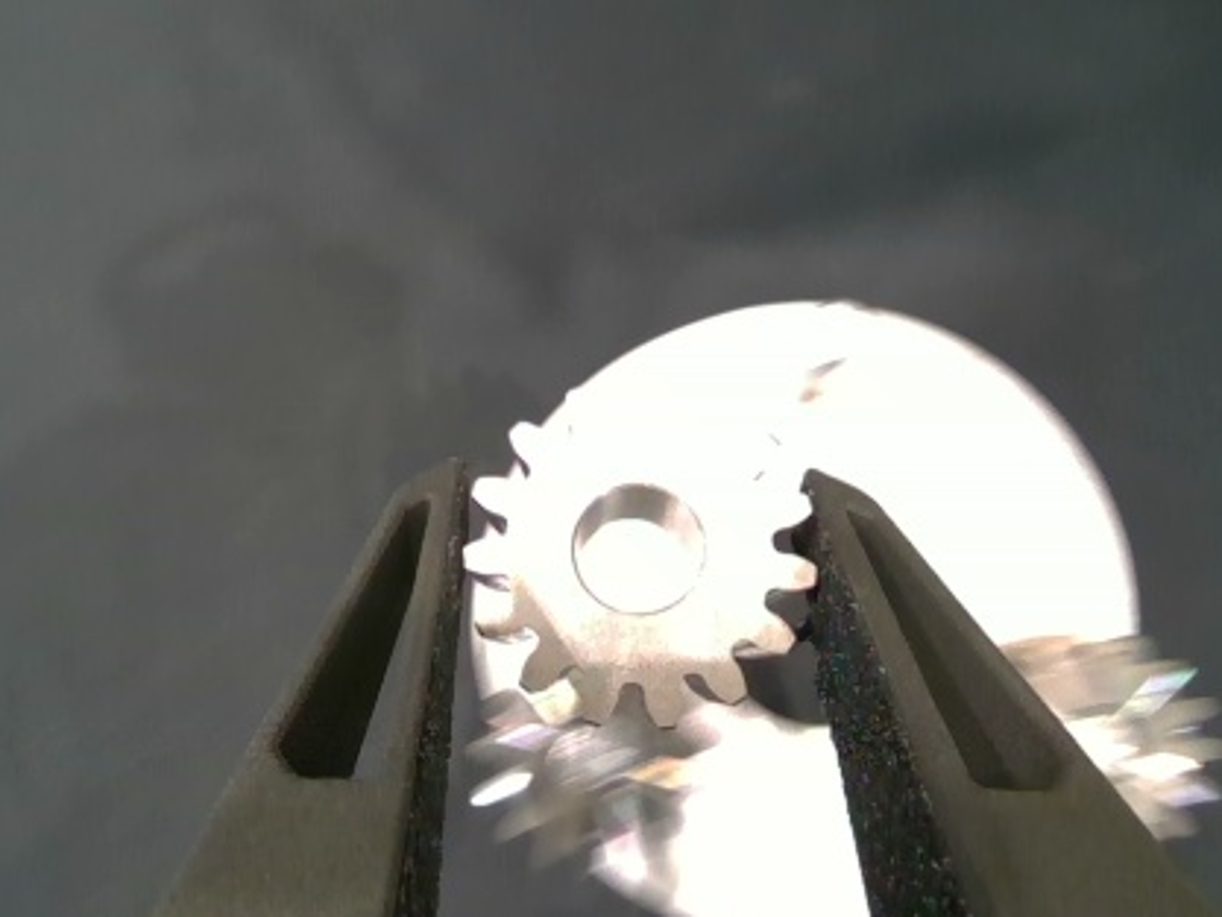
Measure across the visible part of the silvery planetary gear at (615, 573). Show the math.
True span ≈ 3.9 cm
Edges: (469, 570), (812, 579)
Span in pixels = √((812 - 469)² + (579 - 570)²) = 343 px
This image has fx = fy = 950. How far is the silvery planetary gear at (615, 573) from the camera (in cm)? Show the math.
Distance = focal length · true span / span in pixels = 950 · 3.9 / 343 = 10.8 cm
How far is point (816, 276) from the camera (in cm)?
22.3
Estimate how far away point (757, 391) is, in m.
0.215
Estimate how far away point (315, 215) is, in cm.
22.5
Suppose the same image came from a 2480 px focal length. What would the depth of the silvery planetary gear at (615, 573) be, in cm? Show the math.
Distance = focal length · true span / span in pixels = 2480 · 3.9 / 343 = 28.2 cm
